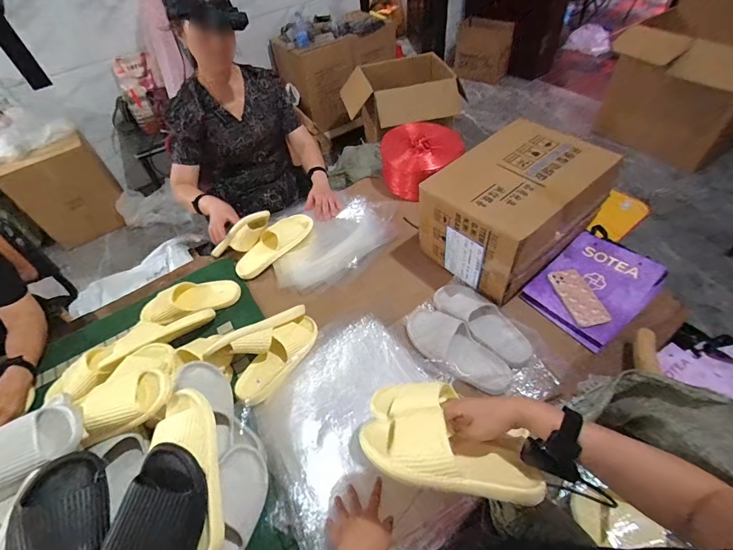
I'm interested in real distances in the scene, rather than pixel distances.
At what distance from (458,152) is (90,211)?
194.0cm

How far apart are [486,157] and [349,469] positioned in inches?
28.31

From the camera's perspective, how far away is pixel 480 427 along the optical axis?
0.514 meters

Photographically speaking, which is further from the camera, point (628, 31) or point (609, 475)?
point (628, 31)

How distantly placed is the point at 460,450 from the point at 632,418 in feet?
1.204

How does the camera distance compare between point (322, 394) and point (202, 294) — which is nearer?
point (322, 394)

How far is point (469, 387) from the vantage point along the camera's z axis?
0.757 m

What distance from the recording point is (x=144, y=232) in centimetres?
195.5

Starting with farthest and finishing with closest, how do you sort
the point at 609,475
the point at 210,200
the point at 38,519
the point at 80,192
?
the point at 80,192, the point at 210,200, the point at 38,519, the point at 609,475

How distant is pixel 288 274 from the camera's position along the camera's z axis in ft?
3.176

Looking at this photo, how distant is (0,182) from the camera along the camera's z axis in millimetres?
1711

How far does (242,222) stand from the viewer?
1007mm

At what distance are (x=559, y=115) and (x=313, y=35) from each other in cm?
159.3

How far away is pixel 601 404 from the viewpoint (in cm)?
64.4

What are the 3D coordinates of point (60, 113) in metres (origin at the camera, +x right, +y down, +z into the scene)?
(-1.528, -0.807, 1.814)

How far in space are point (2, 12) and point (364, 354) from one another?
214.8cm

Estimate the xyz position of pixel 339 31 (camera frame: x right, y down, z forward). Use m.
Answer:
(-0.148, -1.332, 1.986)

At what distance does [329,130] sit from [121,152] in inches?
46.24

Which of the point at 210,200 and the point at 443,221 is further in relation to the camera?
the point at 210,200

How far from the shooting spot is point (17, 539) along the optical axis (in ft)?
1.558

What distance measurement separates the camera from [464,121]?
2.234m

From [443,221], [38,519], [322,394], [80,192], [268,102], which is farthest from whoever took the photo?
[80,192]

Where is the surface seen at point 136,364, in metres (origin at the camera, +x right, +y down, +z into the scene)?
(-0.476, 0.185, 0.750)
